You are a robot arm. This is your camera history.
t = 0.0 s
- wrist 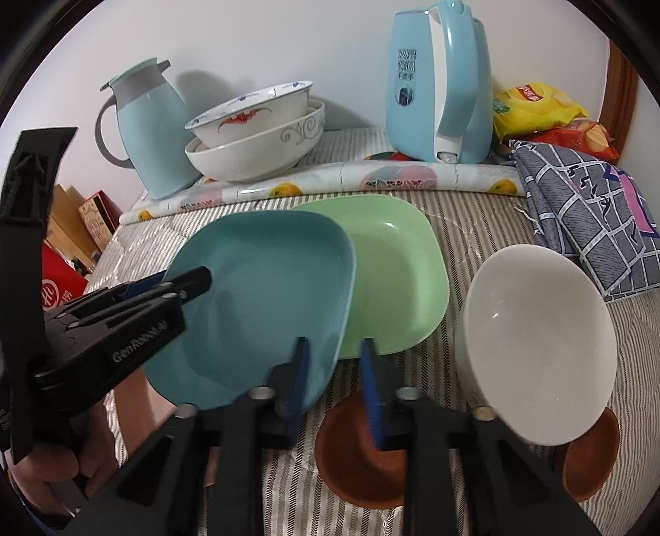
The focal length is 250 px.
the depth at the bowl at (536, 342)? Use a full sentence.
In this image, the depth of the bowl at (536, 342) is roughly 14.9cm.

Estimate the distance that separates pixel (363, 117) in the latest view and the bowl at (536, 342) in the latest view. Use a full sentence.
distance from pixel (363, 117) in the latest view to the bowl at (536, 342) in the latest view is roughly 40.1cm

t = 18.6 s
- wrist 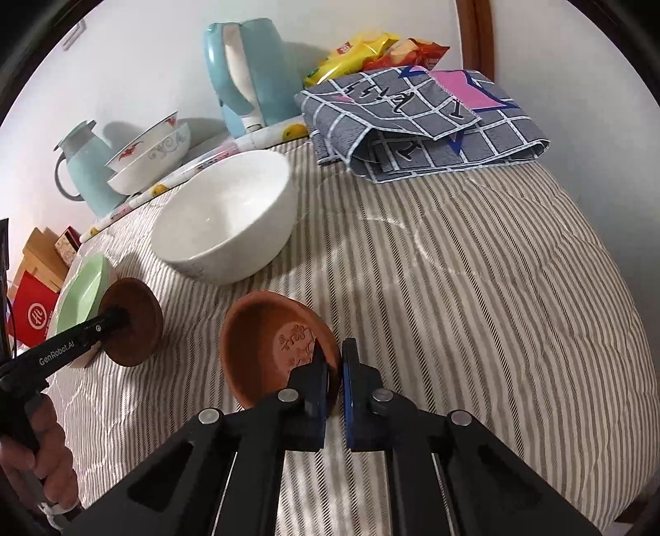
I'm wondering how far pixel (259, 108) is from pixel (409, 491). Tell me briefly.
Straight-line distance, pixel (409, 491) to pixel (259, 108): 41.0cm.

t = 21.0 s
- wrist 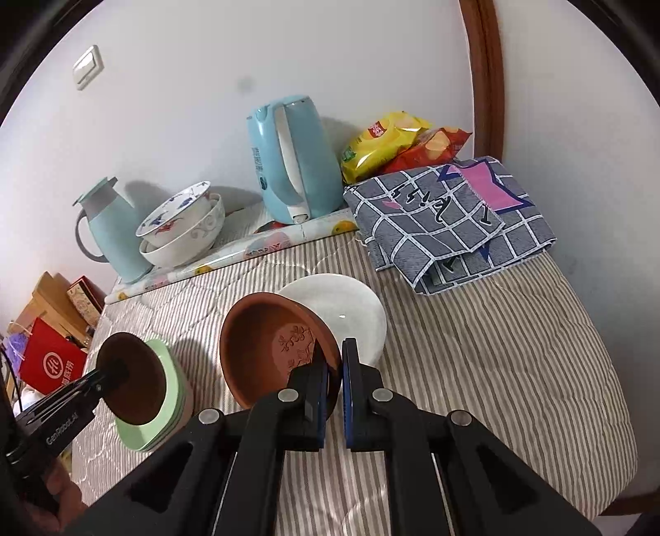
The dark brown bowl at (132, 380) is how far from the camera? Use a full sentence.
The range from the camera to the dark brown bowl at (132, 380) is 14.4cm.

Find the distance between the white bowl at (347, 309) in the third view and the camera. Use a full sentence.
The distance between the lens and the white bowl at (347, 309) in the third view is 25.7cm.

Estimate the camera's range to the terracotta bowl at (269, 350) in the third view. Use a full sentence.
Relative to the camera, the terracotta bowl at (269, 350) in the third view sits at a depth of 13.1cm.

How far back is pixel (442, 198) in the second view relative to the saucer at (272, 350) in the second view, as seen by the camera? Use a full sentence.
Relative to the camera, pixel (442, 198) in the second view is deeper than the saucer at (272, 350) in the second view by 6.8cm.

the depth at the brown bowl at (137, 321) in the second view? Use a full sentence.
By my estimate, the brown bowl at (137, 321) in the second view is 16.4cm from the camera.

